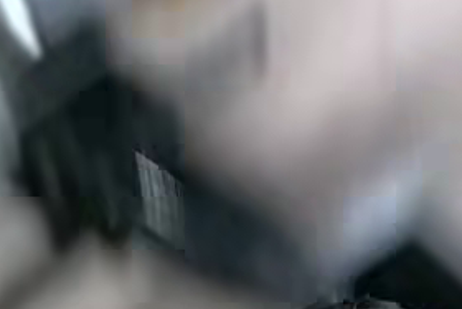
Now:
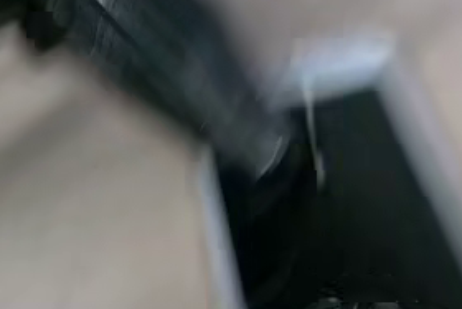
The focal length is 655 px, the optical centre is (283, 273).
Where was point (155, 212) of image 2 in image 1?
out of view
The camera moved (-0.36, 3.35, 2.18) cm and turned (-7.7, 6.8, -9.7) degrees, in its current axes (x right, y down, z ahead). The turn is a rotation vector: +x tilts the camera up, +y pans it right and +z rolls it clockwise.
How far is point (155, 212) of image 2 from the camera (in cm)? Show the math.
In image 1: out of view, so can't triangulate
Depth ≈ 15.3 cm
